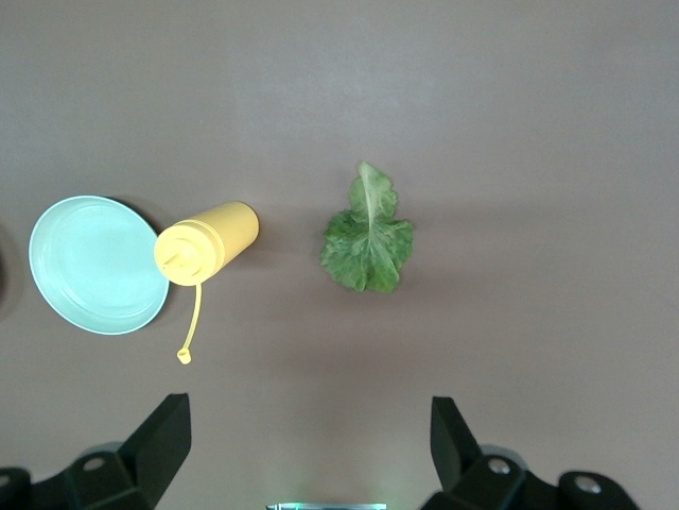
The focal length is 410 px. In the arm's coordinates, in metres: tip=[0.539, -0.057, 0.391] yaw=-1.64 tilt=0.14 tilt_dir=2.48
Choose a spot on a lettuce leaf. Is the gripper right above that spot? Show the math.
Lettuce leaf: at (366, 250)
Going straight down, the gripper lands at: (353, 233)
Error right in the image ~ 0.015 m
Error up in the image ~ -0.021 m
Image right, in the arm's axes = (cos(yaw), sin(yaw)) = (cos(-1.64), sin(-1.64)) = (-0.069, -0.998)
Image up, in the arm's axes = (-sin(yaw), cos(yaw)) = (0.998, -0.069)
Move = error right * image right + error up * image up = 0.015 * (-0.069, -0.998) + (-0.021) * (0.998, -0.069) = (-0.022, -0.014) m
New position = tip + move = (0.539, -0.057) + (-0.022, -0.014) = (0.517, -0.071) m
Length of the move = sqrt((-0.022)**2 + (-0.014)**2) = 0.026 m
Lined up (within 0.02 m)? 0.026 >= 0.02, so no
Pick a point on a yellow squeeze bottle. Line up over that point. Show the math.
Yellow squeeze bottle: at (198, 244)
Going straight down, the gripper lands at: (353, 233)
Error right in the image ~ -0.143 m
Error up in the image ~ 0.018 m (as if seen from straight overhead; perspective puts the point's pixel below the landing spot)
Image right, in the arm's axes = (cos(yaw), sin(yaw)) = (cos(-1.64), sin(-1.64)) = (-0.069, -0.998)
Image up, in the arm's axes = (-sin(yaw), cos(yaw)) = (0.998, -0.069)
Move = error right * image right + error up * image up = -0.143 * (-0.069, -0.998) + 0.018 * (0.998, -0.069) = (0.028, 0.141) m
New position = tip + move = (0.539, -0.057) + (0.028, 0.141) = (0.567, 0.084) m
Length of the move = sqrt(0.028**2 + 0.141**2) = 0.144 m
Lined up before moving (within 0.02 m)? 0.144 >= 0.02, so no
